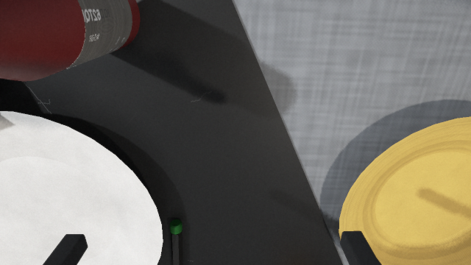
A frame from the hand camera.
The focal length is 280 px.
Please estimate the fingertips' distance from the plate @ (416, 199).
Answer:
~7.9 in
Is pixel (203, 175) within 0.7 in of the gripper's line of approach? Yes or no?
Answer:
no
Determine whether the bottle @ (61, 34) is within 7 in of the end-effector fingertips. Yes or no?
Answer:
yes
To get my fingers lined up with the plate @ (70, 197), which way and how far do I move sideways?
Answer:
4.9 in to the left
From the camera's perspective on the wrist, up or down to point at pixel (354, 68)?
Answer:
up
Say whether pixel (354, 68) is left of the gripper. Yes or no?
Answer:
no
